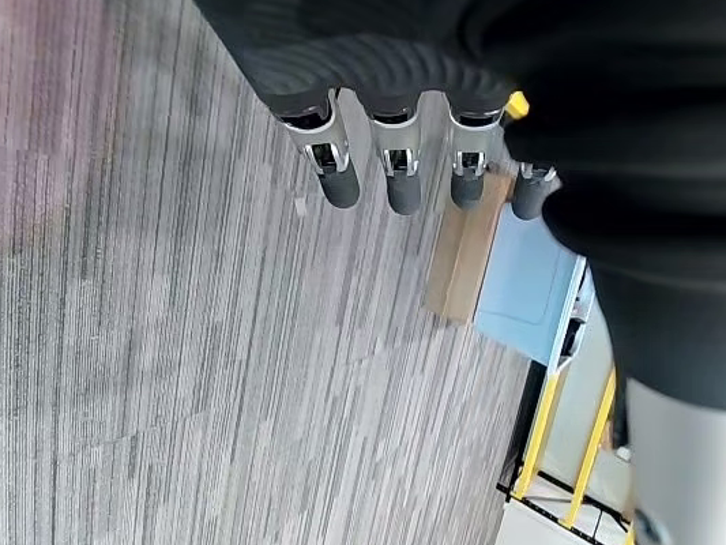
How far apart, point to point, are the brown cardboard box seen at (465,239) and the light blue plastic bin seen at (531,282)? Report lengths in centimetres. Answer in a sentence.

I'd say 21.4 cm.

